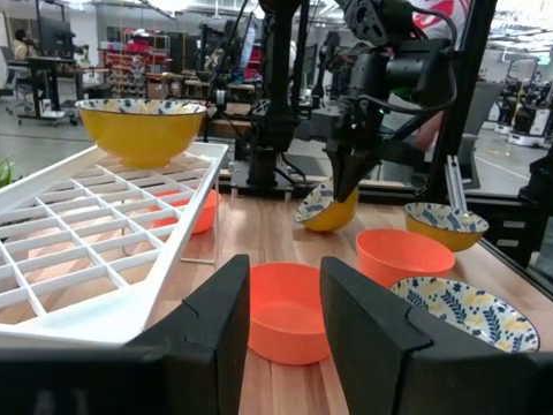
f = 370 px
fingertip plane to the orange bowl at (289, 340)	16.1 centimetres
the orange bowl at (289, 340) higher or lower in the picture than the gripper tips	lower
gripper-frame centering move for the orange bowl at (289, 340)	right by 1.6 centimetres, down by 15.5 centimetres
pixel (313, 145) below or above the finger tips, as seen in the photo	above
